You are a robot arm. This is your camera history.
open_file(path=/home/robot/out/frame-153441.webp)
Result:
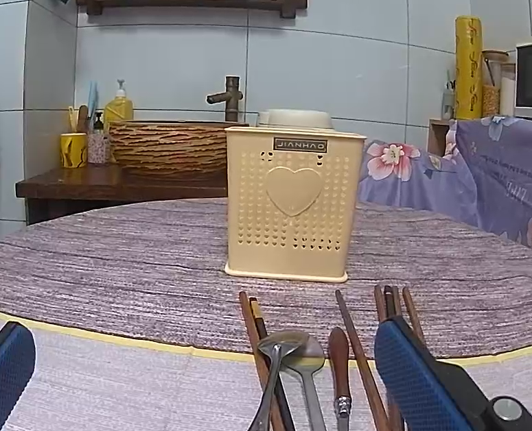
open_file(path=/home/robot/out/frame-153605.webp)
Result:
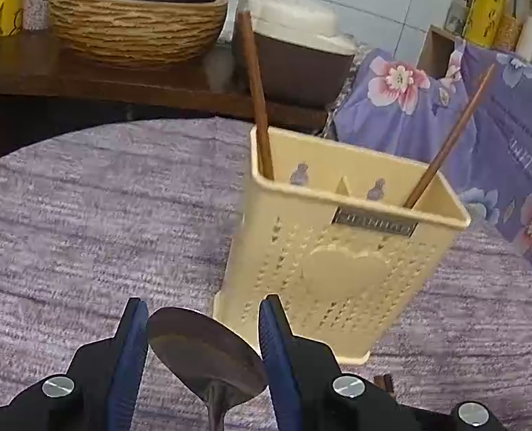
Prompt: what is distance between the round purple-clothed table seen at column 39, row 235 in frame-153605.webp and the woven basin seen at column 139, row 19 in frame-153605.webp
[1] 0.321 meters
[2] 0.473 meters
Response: 2

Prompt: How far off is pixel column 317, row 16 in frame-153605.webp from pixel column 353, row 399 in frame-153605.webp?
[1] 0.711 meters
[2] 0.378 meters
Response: 1

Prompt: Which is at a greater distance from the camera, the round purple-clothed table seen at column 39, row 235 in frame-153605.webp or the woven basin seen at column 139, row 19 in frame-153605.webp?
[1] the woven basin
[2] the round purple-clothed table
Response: 1

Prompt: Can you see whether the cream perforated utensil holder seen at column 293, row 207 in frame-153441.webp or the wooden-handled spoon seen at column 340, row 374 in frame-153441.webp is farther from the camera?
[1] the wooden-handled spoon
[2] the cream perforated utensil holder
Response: 2

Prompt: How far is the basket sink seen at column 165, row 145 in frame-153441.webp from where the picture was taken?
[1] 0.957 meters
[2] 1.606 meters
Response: 1

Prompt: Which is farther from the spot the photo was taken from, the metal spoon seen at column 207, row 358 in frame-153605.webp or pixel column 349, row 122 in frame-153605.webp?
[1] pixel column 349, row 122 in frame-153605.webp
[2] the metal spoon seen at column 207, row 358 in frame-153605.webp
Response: 1

